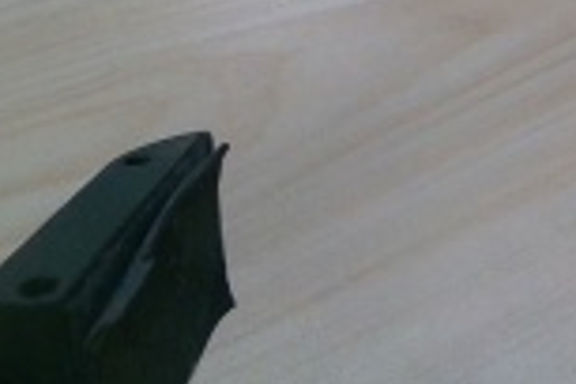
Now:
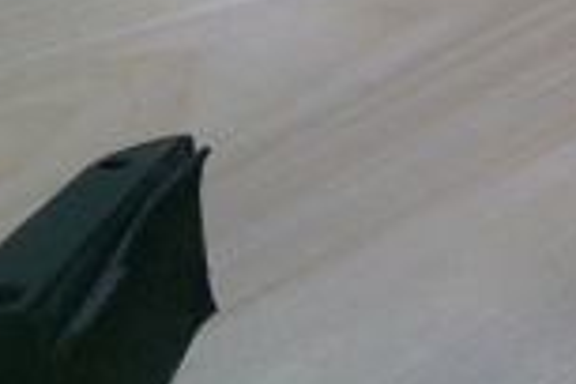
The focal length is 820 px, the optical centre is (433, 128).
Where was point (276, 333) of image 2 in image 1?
[362, 319]
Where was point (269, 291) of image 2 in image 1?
[355, 281]
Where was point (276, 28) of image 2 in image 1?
[359, 34]
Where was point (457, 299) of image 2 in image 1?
[532, 296]
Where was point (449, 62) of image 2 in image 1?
[523, 73]
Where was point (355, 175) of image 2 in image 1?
[435, 175]
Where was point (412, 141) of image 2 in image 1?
[488, 146]
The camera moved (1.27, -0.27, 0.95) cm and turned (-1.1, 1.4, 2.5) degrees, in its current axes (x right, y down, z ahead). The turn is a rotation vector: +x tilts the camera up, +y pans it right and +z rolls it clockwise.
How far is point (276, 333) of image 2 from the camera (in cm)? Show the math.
Same point in image 1: (362, 319)
Lens distortion: small
Without the rotation = (362, 319) rotated by (1.1, -1.4, -2.5) degrees = (350, 306)
Parallax in x = 350 - 276 = 74 px
Pixels from centre = 350 - 433 = -83 px
Depth = (focal length · move right - pixels from centre · move ahead) / parallax = (820 · 1.27 - (-83) · 0.95) / 74 = (1041.4 - (-78.85)) / 74 = 1120.25 / 74 = 15.1 cm
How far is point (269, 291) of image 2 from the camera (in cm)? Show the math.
Same point in image 1: (355, 281)
Lens distortion: small
Without the rotation = (355, 281) rotated by (1.1, -1.4, -2.5) degrees = (341, 269)
Parallax in x = 341 - 269 = 72 px
Pixels from centre = 341 - 433 = -92 px
Depth = (focal length · move right - pixels from centre · move ahead) / parallax = (820 · 1.27 - (-92) · 0.95) / 72 = (1041.4 - (-87.4)) / 72 = 1128.8 / 72 = 15.7 cm
